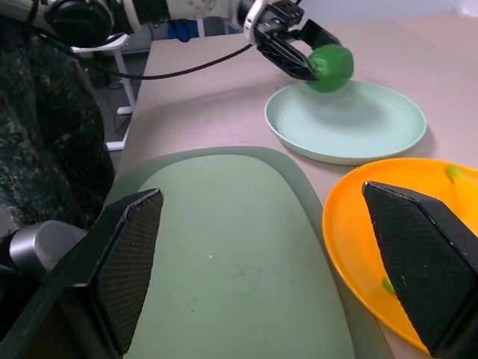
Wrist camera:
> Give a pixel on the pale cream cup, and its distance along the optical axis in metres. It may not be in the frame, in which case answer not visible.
not visible
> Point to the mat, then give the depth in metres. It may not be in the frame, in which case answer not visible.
x=223, y=262, 0.240 m
